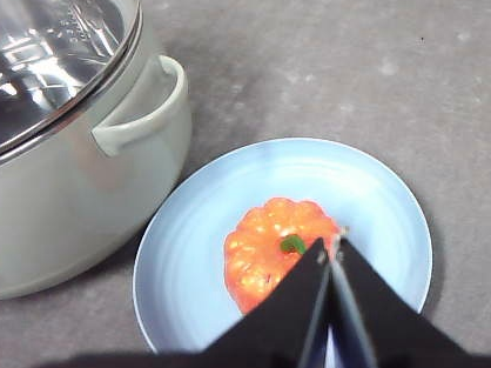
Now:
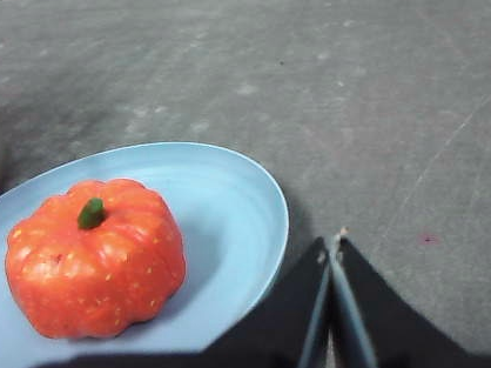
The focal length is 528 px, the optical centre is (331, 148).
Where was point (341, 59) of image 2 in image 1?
[481, 45]
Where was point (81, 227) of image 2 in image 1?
[281, 250]
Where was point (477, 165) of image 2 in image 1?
out of view
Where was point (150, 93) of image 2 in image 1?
[299, 54]
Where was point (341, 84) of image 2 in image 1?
[479, 80]
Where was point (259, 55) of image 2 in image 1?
[400, 23]
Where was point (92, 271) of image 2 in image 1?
hidden
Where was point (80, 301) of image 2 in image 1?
hidden
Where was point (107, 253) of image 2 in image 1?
hidden
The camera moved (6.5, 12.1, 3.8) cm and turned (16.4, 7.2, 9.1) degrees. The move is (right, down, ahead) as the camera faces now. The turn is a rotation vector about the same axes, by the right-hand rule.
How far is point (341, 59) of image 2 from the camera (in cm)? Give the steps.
Match in image 1: (481, 45)
Lens distortion: small
Corrected for the turn = (481, 45) rotated by (-16.4, -7.2, -9.1) degrees = (404, 182)
Shift in y = 182 - 59 = 123 px
Pixels from centre = 182 - 148 = 34 px
Depth = (focal length · move down - pixels from centre · move ahead) / shift = (528 · 12.1 - 34 · 3.8) / 123 = (6388.8 - 129.2) / 123 = 6259.6 / 123 = 50.9 cm
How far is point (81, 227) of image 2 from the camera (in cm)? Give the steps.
Match in image 1: (281, 250)
Lens distortion: small
Corrected for the turn = (281, 250) rotated by (-16.4, -7.2, -9.1) degrees = (236, 438)
Shift in y = 438 - 227 = 211 px
Pixels from centre = 438 - 148 = 290 px
Depth = (focal length · move down - pixels from centre · move ahead) / shift = (528 · 12.1 - 290 · 3.8) / 211 = (6388.8 - 1102) / 211 = 5286.8 / 211 = 25.1 cm
